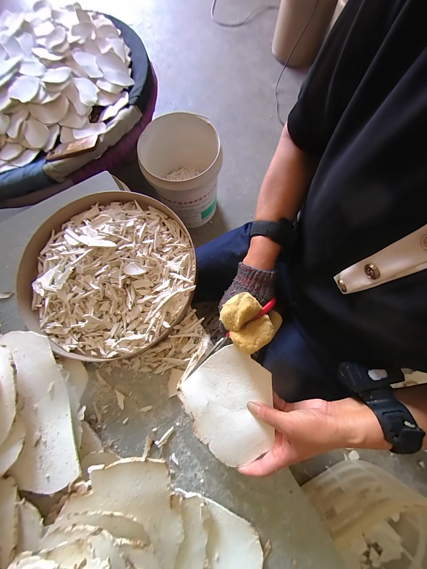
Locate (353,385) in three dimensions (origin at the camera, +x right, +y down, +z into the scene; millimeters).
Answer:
(180, 130, 259)

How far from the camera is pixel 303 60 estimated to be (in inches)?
40.55

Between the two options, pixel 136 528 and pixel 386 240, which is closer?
pixel 386 240

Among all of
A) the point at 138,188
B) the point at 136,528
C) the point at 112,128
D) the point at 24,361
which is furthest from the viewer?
the point at 138,188

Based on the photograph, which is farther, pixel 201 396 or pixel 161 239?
pixel 161 239

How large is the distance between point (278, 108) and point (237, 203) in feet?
1.88

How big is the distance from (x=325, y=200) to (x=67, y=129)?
2.671 feet

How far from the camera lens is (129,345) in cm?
34.3

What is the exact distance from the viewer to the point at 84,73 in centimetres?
66.0

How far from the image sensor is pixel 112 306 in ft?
1.15

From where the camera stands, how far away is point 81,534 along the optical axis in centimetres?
22.8

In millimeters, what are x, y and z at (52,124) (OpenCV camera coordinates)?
(-502, -497, 627)

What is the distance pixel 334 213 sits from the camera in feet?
0.69

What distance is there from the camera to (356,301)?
0.765ft

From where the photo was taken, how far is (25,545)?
24.6cm

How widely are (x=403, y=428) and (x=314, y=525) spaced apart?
22.5 centimetres

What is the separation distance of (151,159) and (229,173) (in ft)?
1.38

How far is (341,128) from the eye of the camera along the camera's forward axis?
198 mm

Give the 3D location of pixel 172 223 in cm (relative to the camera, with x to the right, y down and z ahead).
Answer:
(-8.1, -12.1, 40.1)

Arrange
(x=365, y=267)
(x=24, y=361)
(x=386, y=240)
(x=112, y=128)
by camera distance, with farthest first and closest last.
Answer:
(x=112, y=128) → (x=24, y=361) → (x=365, y=267) → (x=386, y=240)

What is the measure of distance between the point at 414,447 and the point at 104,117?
100.6 cm

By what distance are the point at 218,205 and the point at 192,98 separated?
0.63 m

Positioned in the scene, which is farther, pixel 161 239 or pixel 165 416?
pixel 161 239
